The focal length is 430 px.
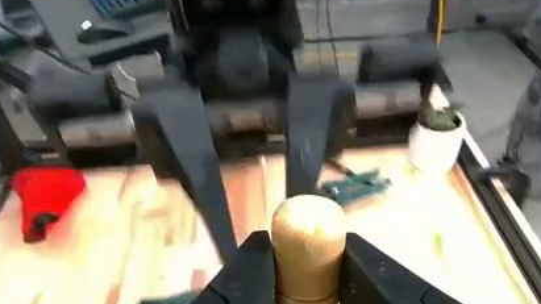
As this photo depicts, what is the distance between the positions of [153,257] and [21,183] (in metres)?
0.239

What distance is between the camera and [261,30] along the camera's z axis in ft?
0.645

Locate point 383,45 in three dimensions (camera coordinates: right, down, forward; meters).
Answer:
(0.050, -0.047, 0.191)

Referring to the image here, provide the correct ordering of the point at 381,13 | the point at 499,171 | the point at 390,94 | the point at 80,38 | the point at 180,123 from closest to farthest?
the point at 180,123 → the point at 390,94 → the point at 499,171 → the point at 80,38 → the point at 381,13

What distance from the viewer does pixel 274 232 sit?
94mm

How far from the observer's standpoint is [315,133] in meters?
0.176

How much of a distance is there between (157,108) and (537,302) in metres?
0.497

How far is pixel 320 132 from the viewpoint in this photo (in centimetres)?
17.7

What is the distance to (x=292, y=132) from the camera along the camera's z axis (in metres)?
0.176

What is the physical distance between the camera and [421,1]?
334.6 centimetres

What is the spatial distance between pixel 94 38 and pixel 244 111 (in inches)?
35.90

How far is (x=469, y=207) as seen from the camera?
597 millimetres

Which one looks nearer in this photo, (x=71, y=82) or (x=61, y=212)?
(x=71, y=82)

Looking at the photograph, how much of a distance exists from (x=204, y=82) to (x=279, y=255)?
0.383 feet

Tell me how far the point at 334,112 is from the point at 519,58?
291.0 cm

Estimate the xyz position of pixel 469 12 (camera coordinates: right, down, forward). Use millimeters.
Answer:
(1428, -1000, 3101)

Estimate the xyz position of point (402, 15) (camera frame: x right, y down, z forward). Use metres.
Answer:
(0.968, -1.004, 3.184)

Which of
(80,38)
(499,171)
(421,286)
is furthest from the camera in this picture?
(80,38)

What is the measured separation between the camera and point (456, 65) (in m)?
2.602

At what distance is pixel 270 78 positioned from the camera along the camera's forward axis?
0.193 meters

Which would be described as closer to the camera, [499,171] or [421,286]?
[421,286]

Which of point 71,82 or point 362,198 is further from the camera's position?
point 362,198

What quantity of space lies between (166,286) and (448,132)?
446 millimetres
